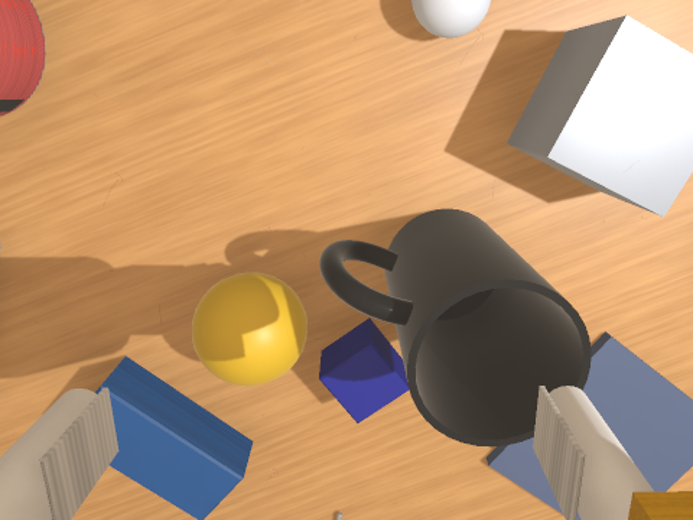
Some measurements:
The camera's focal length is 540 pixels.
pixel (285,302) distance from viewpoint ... 26.0 centimetres.
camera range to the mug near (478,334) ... 27.5 centimetres.
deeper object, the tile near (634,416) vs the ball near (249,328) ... The tile.
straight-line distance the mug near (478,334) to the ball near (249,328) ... 11.6 centimetres.
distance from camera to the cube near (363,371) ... 27.7 centimetres.
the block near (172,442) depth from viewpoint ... 28.9 centimetres.
